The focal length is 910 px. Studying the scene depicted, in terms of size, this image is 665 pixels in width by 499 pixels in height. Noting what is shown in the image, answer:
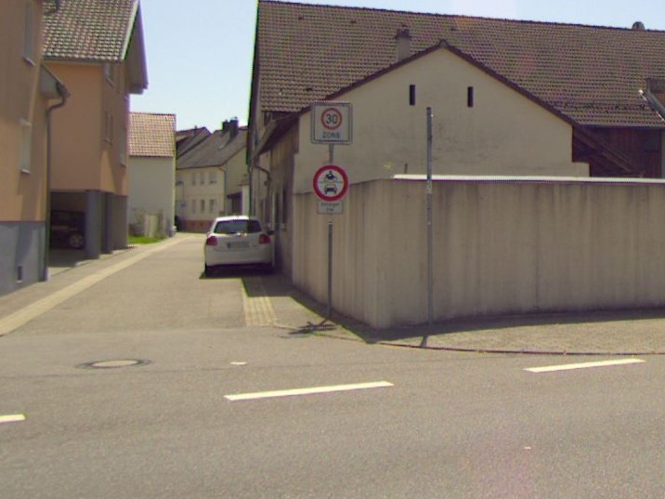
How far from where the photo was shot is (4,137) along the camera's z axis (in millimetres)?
21406

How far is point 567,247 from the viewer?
1349cm

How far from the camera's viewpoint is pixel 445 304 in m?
13.2

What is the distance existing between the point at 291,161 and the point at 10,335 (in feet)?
31.0

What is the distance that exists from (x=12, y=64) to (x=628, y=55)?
81.4 ft

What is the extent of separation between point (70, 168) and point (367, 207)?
24.1 meters

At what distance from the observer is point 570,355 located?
952 cm

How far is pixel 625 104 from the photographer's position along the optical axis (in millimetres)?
33424

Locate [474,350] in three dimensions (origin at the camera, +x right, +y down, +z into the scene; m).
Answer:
(1.61, 1.11, 10.34)

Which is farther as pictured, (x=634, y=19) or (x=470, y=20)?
(x=634, y=19)

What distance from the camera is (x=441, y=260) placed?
1318cm

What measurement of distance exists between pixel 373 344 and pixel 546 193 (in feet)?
13.4

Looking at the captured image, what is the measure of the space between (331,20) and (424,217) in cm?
2559

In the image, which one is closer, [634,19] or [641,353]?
[641,353]

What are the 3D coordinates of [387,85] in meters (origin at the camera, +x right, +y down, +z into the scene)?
(1.34, -3.74, 21.76)

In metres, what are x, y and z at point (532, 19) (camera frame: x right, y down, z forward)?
(8.85, -9.88, 39.55)

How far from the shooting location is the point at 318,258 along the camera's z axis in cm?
1750

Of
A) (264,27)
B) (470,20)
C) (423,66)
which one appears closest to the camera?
(423,66)

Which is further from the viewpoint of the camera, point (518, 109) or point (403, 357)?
point (518, 109)

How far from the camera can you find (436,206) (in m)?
13.2

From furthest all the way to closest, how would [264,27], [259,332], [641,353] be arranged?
[264,27]
[259,332]
[641,353]

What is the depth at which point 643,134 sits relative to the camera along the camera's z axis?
34.4m

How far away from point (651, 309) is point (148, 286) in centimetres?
1181
